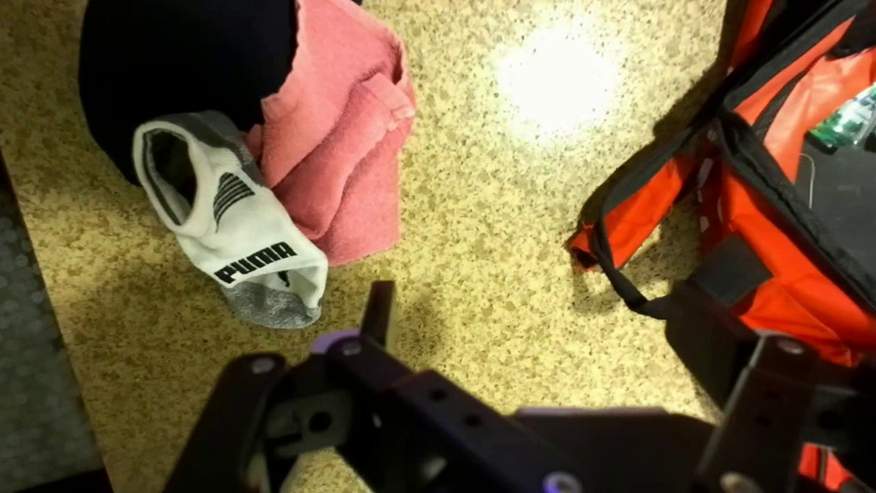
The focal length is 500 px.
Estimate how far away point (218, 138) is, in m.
0.293
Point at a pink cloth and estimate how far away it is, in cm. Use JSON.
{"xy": [339, 111], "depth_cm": 32.5}
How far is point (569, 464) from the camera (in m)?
0.072
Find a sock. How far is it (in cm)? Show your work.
Pixel: (241, 240)
Edge pixels: (185, 252), (272, 192)
Apparent size = √((272 − 185)² + (252 − 192)²) = 106 px
Real size ≈ 6.6 cm
Distance from the camera = focal length × real size / apparent size = 500 × 6.6 / 106 = 31.1 cm
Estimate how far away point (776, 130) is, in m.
0.340
